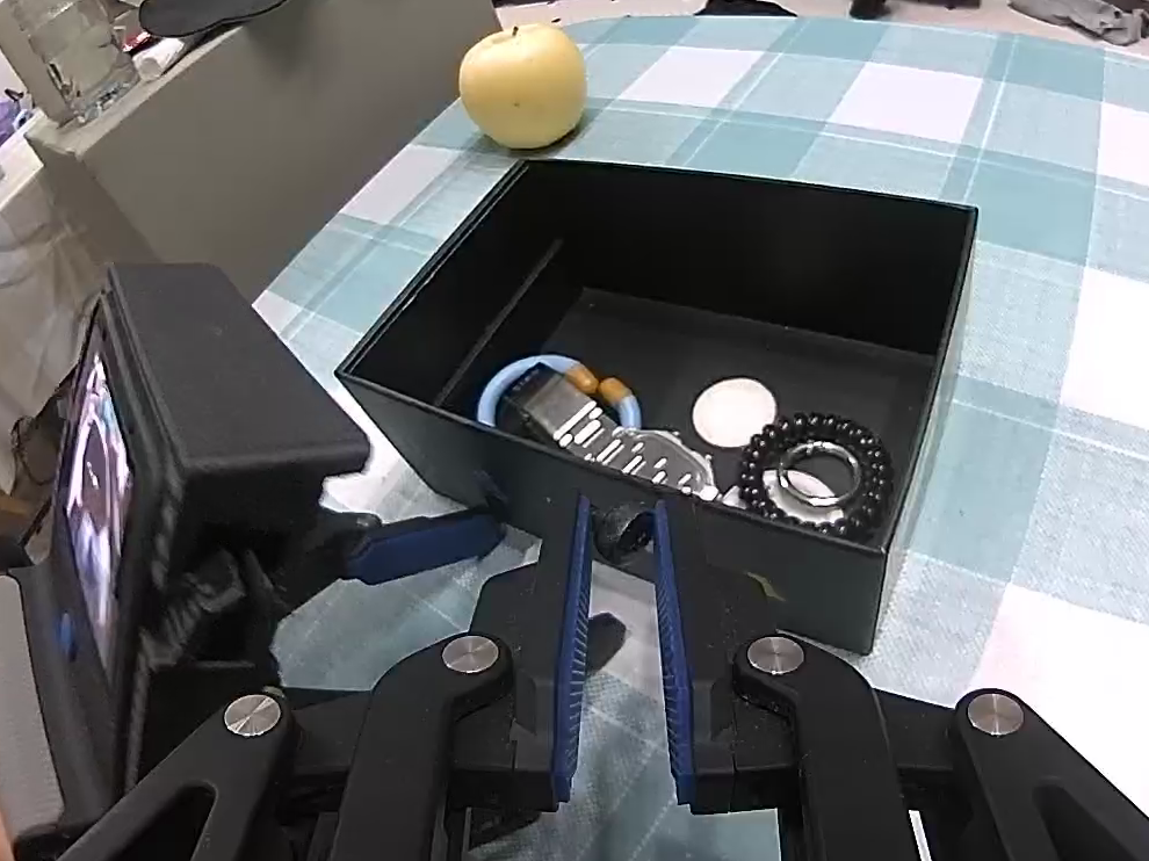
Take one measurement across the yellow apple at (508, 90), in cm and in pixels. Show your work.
Real size ≈ 7.2 cm
Edges: (462, 100), (585, 76)
Size in the image = sqrt((585 - 462)^2 + (100 - 76)^2) = 125 px
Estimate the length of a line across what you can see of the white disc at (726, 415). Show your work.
Real size ≈ 3.0 cm
Edges: (701, 438), (762, 385)
Size in the image = sqrt((762 - 701)^2 + (438 - 385)^2) = 81 px
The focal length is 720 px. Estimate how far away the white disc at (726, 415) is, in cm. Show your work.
Distance from the camera = focal length * real size / size in the image = 720 * 3.0 / 81 = 26.7 cm
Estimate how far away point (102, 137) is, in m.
0.345
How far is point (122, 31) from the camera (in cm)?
39.9
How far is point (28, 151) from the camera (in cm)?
67.1
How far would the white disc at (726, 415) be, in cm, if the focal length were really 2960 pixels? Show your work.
Distance from the camera = focal length * real size / size in the image = 2960 * 3.0 / 81 = 109.6 cm
